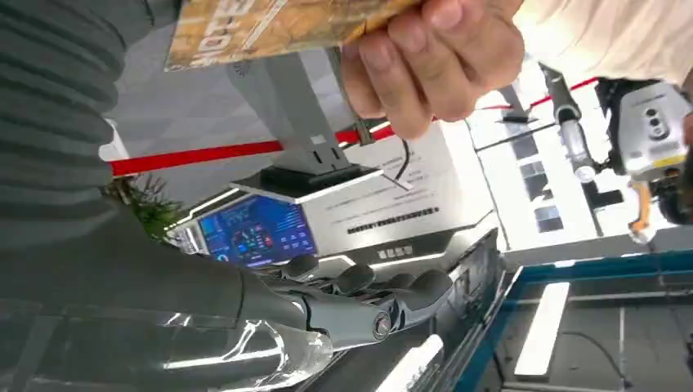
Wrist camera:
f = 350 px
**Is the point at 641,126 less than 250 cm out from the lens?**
Yes

